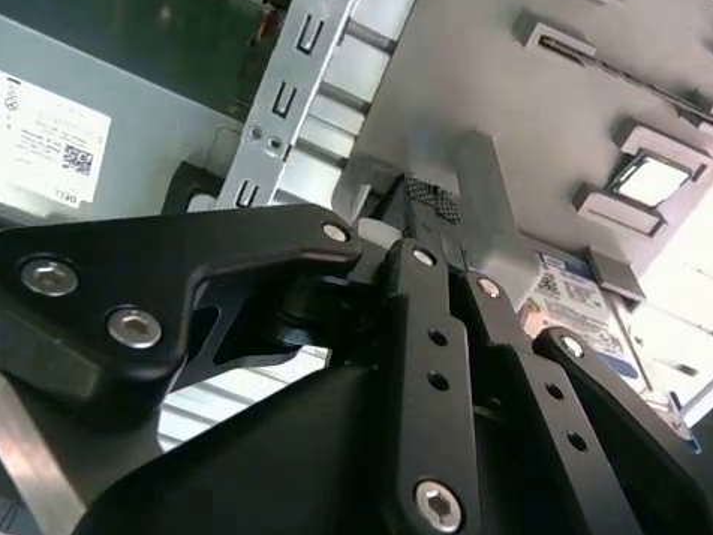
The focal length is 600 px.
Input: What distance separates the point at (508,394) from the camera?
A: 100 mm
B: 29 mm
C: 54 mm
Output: A
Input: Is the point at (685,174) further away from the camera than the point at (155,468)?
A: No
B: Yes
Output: B
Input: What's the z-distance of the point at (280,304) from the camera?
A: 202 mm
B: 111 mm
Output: B
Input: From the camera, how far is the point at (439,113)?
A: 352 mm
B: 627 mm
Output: A
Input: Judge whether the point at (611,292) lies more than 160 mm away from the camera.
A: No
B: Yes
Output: B
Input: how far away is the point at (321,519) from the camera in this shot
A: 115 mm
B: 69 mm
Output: B
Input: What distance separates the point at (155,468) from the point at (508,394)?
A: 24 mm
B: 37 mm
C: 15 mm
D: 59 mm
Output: D
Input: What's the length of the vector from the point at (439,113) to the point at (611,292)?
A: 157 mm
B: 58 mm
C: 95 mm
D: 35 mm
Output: A
